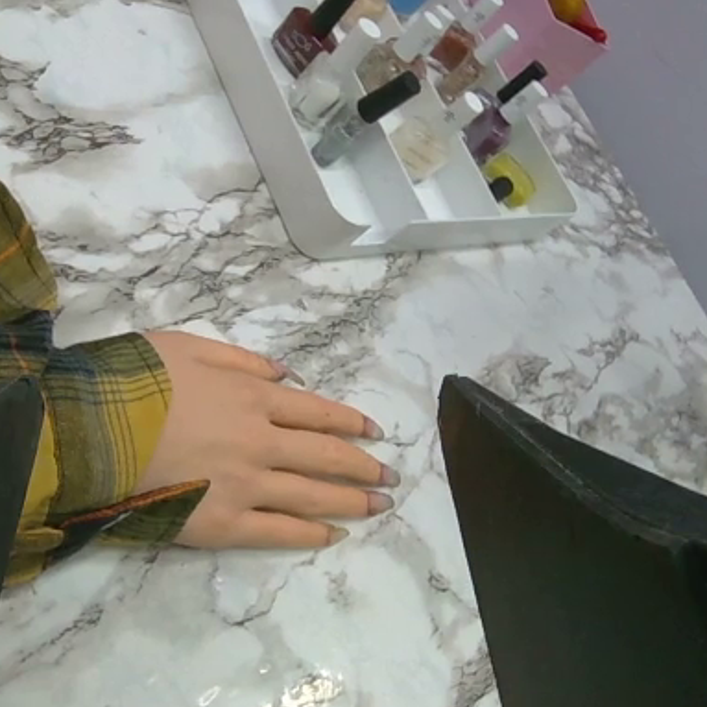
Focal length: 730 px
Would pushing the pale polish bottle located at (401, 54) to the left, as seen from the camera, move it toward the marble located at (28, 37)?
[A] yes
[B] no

[A]

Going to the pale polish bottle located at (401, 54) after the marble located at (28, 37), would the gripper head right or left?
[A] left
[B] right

[B]

